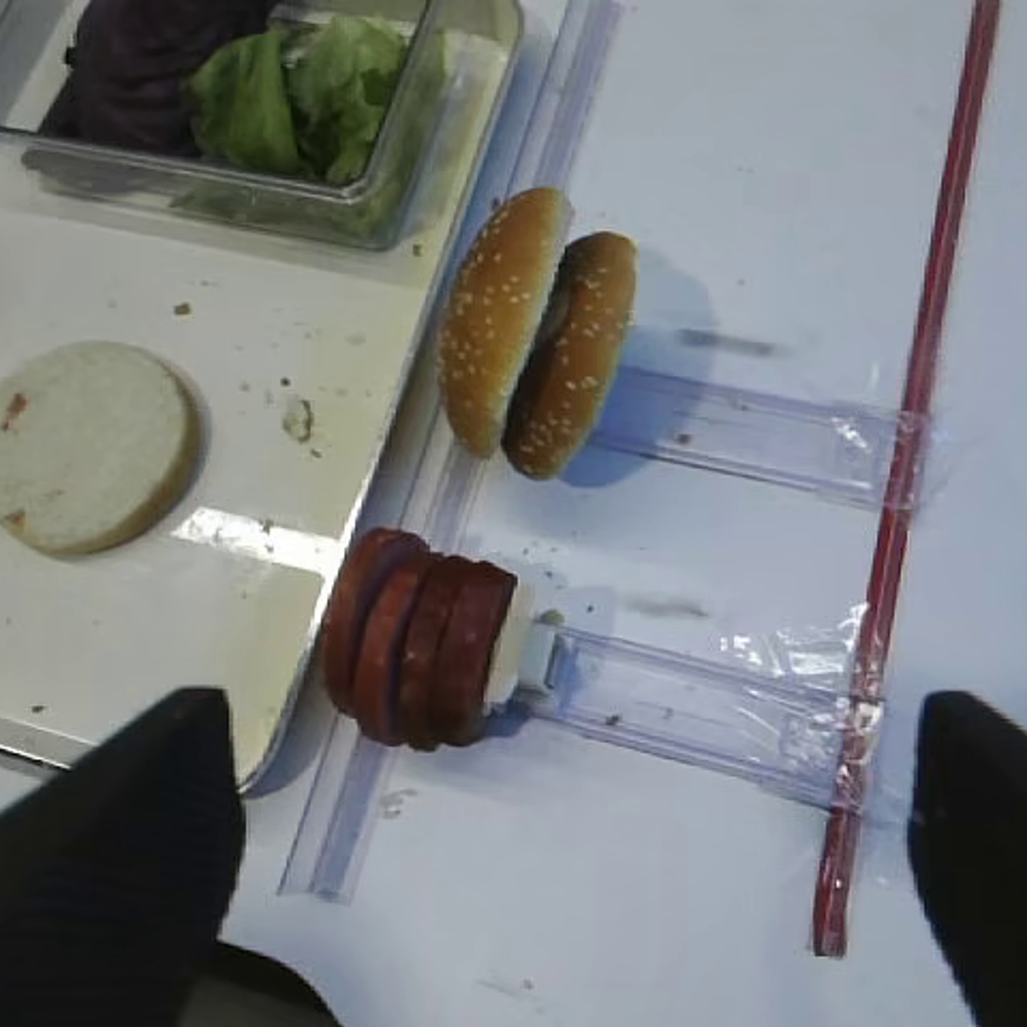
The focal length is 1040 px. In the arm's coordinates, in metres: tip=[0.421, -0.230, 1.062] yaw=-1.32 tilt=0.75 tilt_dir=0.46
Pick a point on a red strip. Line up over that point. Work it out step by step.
Red strip: at (893, 540)
Where the gripper would land: (715, 834)
Gap right in the image: about 0.070 m
Gap up in the image: about 0.103 m
Image right, in the arm's axes = (cos(yaw), sin(yaw)) = (cos(-1.32), sin(-1.32)) = (0.248, -0.969)
Image up, in the arm's axes = (-sin(yaw), cos(yaw)) = (0.969, 0.248)
Move = gap right * image right + gap up * image up = 0.070 * (0.248, -0.969) + 0.103 * (0.969, 0.248) = (0.117, -0.042) m
Goal = tip + move = (0.421, -0.230) + (0.117, -0.042) = (0.538, -0.272) m
Length of the move = sqrt(0.117^2 + (-0.042)^2) = 0.124 m
Lined up to begin with (within 0.02 m)? 0.124 >= 0.02, so no
